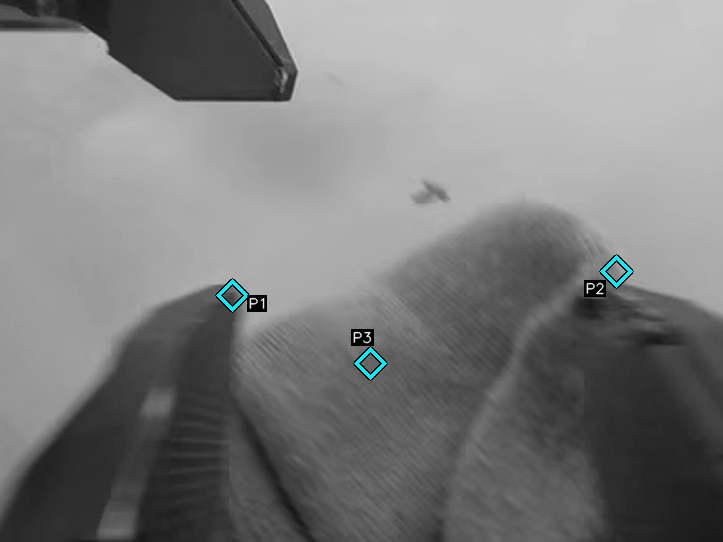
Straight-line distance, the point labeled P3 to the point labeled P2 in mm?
45 mm
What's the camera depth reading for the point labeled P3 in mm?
125 mm
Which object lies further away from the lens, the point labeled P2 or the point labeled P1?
the point labeled P2
